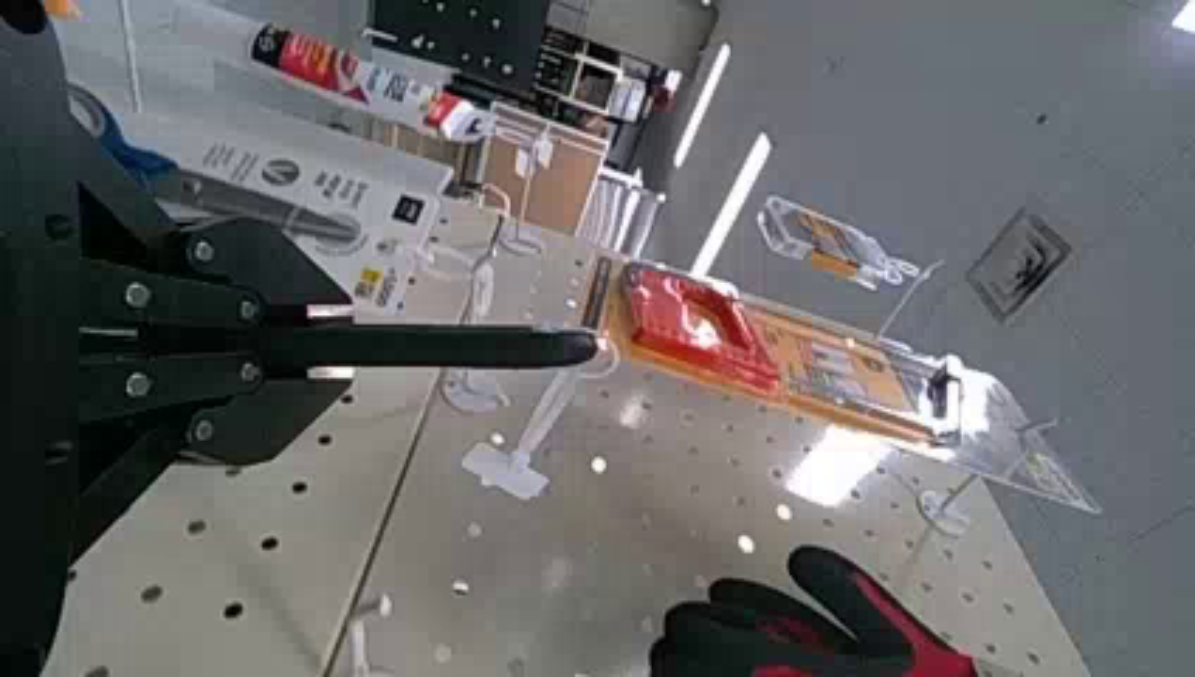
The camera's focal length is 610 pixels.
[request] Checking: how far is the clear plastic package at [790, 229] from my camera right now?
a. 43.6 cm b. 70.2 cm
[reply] a. 43.6 cm
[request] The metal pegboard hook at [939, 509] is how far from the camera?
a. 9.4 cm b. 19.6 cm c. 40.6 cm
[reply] c. 40.6 cm
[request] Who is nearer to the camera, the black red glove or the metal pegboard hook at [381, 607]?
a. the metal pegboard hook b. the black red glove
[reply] b. the black red glove
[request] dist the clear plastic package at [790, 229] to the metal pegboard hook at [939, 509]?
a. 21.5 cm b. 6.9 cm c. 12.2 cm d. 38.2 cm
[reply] a. 21.5 cm
